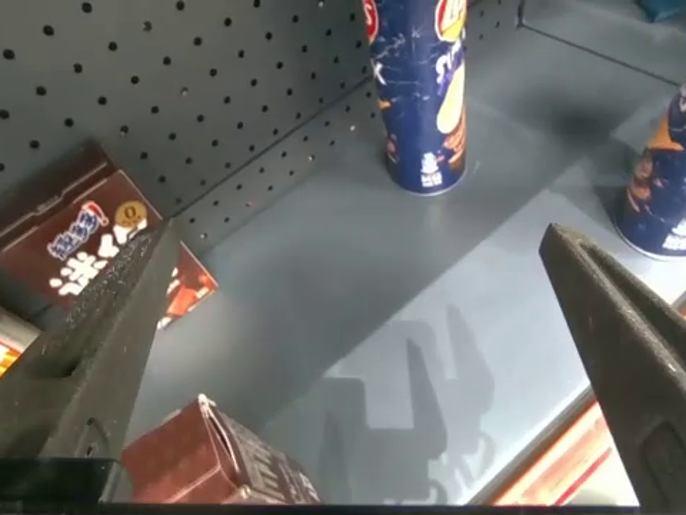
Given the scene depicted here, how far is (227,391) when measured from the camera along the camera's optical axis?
33.9 cm

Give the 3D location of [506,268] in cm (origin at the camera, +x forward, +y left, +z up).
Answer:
(35.6, -12.3, -0.8)

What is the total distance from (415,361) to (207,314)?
6.73 inches

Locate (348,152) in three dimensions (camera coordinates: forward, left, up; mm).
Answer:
(449, -4, 101)

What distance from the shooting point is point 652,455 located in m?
0.083

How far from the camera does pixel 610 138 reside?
0.410m

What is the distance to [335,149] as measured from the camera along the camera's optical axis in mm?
442

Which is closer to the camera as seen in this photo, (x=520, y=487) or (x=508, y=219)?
(x=520, y=487)

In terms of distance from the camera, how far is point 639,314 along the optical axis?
0.304 feet

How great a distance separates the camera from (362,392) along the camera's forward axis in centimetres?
32.2

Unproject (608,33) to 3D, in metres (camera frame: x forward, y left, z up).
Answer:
(0.486, -0.270, 0.228)

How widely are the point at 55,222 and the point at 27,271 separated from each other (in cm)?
3.6

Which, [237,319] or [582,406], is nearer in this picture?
[582,406]

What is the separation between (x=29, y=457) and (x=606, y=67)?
1.749ft

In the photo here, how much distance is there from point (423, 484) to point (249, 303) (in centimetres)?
18.6

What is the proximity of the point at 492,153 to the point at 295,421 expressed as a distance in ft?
0.920

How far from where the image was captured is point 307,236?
405 millimetres

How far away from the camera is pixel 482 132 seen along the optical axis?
0.433 m

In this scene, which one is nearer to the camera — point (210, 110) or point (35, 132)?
point (35, 132)

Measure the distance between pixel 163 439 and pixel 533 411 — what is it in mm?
226

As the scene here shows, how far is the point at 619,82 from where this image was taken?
1.453 feet
